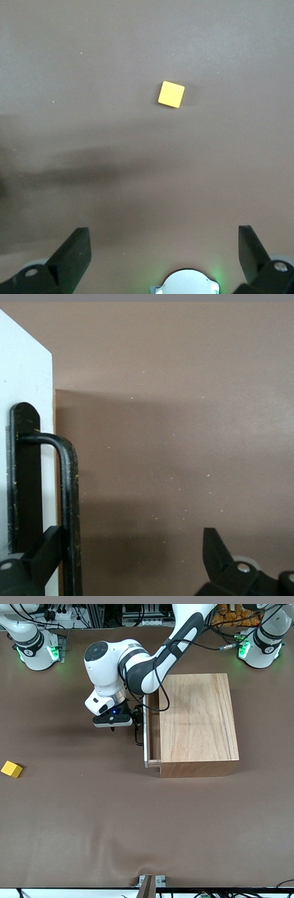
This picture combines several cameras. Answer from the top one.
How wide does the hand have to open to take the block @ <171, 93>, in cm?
5.4 cm, roughly.

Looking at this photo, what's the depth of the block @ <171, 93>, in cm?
Around 58.5 cm.

